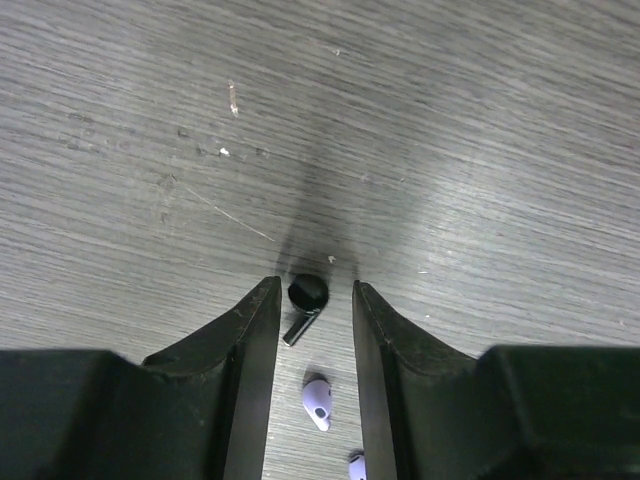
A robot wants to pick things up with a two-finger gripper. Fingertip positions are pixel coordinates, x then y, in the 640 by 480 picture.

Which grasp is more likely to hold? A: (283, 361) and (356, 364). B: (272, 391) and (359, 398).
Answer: B

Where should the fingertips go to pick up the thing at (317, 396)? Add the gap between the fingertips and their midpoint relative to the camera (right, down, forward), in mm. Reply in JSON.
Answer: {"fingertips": [[279, 404], [353, 406]], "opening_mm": 35, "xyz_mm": [-2, 76, 183]}

